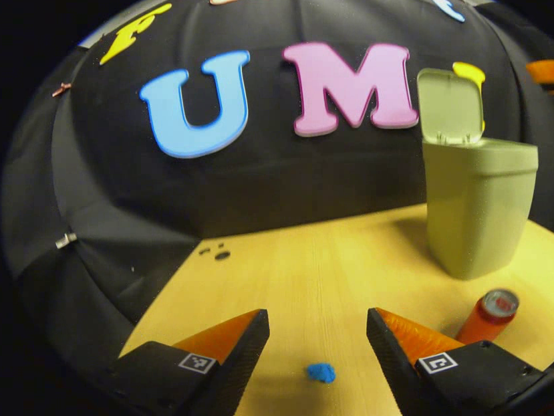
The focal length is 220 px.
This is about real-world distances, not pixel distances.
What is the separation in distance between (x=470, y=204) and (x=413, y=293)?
214 mm

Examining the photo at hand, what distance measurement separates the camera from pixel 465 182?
0.810ft

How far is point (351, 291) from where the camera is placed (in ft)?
1.195

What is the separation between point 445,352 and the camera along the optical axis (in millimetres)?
48

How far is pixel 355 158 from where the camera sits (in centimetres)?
53.9

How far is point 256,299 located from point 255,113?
0.485 metres

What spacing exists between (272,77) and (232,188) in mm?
356

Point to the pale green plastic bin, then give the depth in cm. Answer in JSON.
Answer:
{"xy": [478, 204], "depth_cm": 23.4}

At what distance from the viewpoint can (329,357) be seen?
9.29 inches

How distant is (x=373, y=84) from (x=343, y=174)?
301mm

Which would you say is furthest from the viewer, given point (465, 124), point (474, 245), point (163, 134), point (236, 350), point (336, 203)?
point (336, 203)

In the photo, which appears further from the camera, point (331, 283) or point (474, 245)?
point (331, 283)

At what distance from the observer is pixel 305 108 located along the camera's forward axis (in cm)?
47.3

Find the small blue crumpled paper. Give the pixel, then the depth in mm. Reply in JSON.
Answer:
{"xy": [321, 372], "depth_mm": 201}

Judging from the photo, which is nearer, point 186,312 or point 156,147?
point 186,312

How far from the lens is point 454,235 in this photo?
302 millimetres

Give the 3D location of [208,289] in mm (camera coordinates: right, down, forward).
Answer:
(-173, 217, 461)

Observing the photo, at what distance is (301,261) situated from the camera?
505 mm

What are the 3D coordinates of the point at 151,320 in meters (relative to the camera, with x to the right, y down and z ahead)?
(-0.313, 0.286, 0.374)

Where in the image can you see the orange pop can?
(487, 316)
